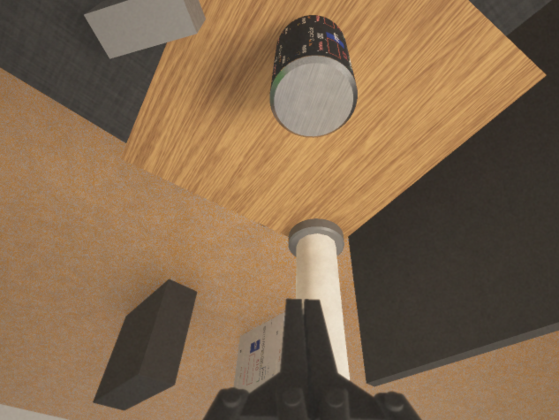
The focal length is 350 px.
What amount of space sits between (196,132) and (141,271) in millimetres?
1495

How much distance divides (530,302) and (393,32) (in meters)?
0.355

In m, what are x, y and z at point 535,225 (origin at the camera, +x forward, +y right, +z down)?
(0.471, 0.340, 0.020)

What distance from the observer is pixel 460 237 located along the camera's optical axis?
0.550 metres

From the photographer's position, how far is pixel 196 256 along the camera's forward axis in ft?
5.446

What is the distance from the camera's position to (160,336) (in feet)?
5.266

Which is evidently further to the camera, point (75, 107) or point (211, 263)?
point (211, 263)

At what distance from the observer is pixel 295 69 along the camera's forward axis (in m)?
0.278

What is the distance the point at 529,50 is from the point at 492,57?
362 millimetres

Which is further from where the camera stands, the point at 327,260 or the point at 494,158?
the point at 494,158

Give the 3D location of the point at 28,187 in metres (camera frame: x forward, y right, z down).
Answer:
(1.391, -0.987, -0.090)

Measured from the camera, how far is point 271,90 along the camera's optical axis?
0.294 meters

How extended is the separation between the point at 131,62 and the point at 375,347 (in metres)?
0.530

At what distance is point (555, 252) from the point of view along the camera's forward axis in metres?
0.436

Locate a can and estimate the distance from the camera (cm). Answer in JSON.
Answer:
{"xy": [313, 78], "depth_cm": 28.2}

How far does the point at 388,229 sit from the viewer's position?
0.681 meters

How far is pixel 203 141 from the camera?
461mm

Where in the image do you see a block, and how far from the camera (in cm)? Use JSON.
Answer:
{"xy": [143, 22], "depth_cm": 32.2}

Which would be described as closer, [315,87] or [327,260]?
[315,87]
